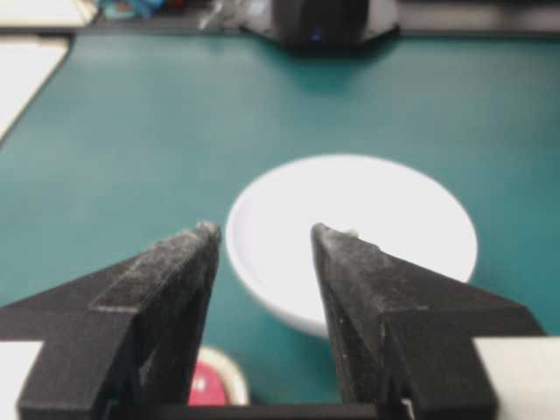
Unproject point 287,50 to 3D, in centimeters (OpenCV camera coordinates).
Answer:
(1.4, -20.9, 71.0)

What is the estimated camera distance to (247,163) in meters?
0.530

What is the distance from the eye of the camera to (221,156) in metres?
0.539

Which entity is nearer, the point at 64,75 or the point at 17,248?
the point at 17,248

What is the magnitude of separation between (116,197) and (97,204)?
17mm

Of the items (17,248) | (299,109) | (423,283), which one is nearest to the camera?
(423,283)

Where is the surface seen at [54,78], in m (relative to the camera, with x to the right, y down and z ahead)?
(-0.259, -0.163, 0.663)

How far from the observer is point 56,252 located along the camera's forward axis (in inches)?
17.36

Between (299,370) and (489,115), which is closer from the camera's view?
(299,370)

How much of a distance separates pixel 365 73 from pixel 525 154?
213 mm

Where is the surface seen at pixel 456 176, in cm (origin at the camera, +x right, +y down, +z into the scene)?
(16.1, -3.7, 51.1)

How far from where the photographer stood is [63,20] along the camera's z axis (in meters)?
0.779

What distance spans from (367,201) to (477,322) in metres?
0.345

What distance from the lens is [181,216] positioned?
1.550ft

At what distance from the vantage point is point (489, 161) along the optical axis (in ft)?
1.727

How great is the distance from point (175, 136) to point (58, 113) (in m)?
0.139

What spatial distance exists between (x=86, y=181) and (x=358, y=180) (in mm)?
248

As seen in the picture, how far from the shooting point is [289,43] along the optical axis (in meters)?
0.682

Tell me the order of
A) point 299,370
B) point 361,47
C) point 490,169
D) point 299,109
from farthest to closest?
point 361,47
point 299,109
point 490,169
point 299,370

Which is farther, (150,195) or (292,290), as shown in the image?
(150,195)

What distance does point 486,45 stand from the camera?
2.350ft

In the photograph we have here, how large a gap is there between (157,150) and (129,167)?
34mm

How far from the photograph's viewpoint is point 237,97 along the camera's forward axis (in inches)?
24.56
